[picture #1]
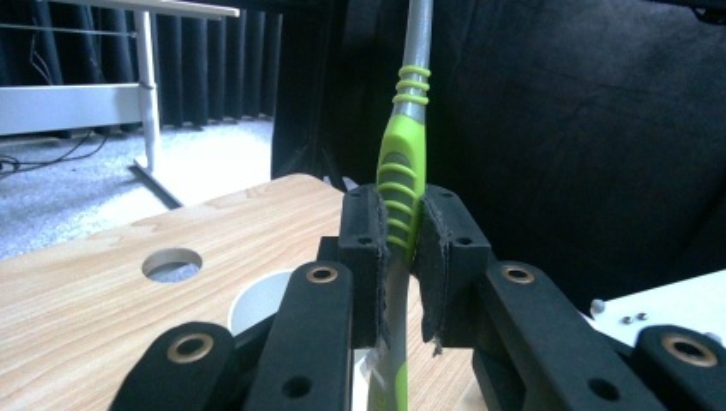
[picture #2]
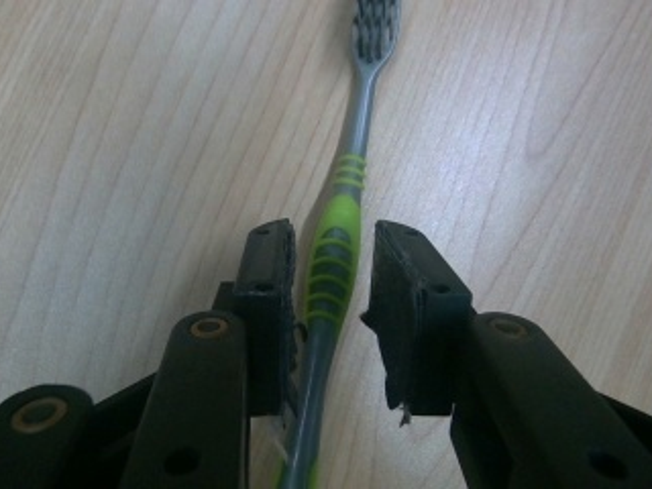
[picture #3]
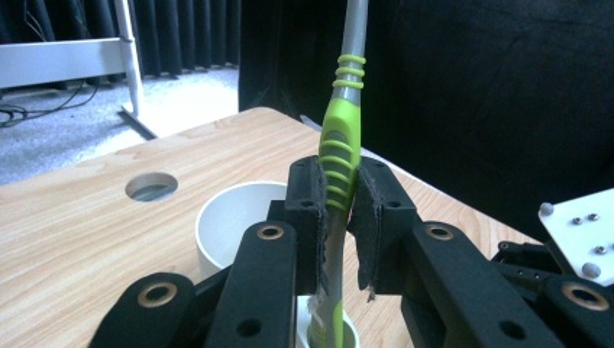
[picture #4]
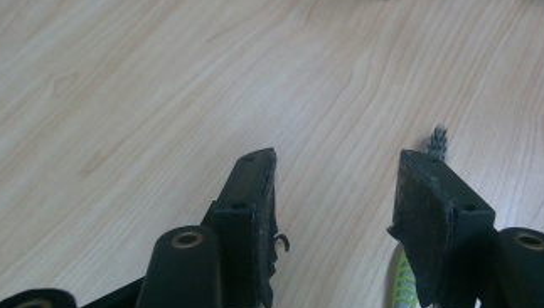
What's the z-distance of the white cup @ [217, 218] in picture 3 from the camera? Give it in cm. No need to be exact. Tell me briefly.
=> 19 centimetres from the camera.
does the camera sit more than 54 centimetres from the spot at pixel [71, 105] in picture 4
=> nope
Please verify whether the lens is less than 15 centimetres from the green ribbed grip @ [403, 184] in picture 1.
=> yep
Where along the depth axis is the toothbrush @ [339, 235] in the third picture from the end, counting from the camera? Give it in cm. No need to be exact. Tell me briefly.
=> That's 11 centimetres.
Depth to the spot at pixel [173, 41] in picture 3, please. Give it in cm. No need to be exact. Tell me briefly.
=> Maybe 203 centimetres.
